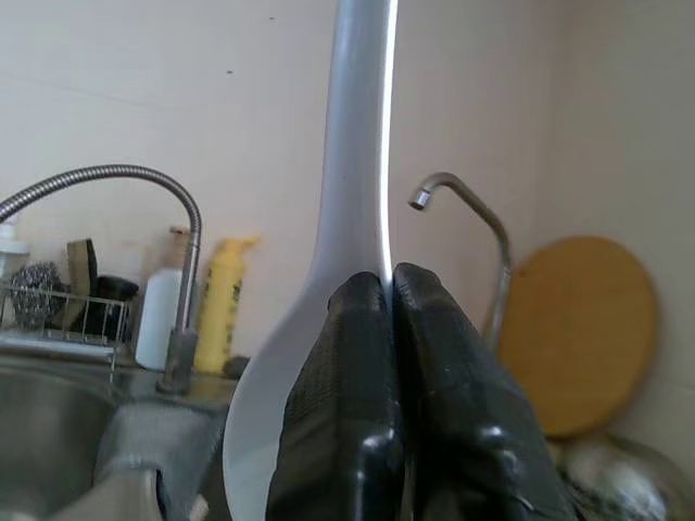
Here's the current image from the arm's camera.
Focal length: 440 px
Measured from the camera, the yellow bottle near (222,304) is 60.6 centimeters away.
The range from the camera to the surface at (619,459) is 44.6 centimeters.
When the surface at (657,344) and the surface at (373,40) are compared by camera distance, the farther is the surface at (657,344).
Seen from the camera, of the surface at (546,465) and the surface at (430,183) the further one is the surface at (430,183).
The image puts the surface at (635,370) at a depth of 50.9 centimeters.
